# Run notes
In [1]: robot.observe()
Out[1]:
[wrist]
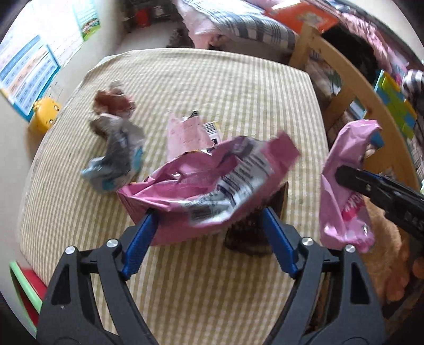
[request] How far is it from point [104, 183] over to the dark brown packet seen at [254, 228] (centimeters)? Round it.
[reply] roughly 16 cm
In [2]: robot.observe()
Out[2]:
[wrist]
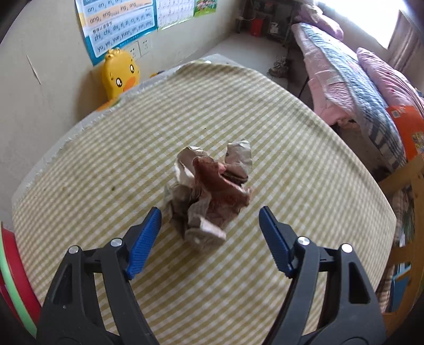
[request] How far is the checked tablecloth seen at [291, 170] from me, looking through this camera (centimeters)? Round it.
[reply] roughly 18 cm
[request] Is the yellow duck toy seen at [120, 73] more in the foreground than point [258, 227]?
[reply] no
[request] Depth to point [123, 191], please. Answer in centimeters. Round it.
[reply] roughly 15 cm
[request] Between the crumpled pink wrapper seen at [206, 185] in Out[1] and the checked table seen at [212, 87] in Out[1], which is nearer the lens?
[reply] the crumpled pink wrapper
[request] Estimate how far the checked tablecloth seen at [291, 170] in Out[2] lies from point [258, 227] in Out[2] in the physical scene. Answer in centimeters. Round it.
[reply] roughly 8 cm
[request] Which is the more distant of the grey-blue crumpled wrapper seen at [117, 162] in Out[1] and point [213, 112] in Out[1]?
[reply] point [213, 112] in Out[1]
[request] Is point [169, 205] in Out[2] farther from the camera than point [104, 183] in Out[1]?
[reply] no
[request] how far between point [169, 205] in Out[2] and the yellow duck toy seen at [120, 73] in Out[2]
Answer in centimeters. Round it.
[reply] roughly 56 cm
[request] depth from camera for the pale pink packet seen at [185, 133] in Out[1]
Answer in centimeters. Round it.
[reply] roughly 16 cm
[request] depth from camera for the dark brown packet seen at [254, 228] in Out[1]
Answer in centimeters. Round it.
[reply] roughly 14 cm
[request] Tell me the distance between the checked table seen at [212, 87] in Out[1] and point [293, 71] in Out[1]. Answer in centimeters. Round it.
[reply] roughly 20 cm
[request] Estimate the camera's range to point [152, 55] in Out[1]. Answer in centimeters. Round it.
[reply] roughly 29 cm
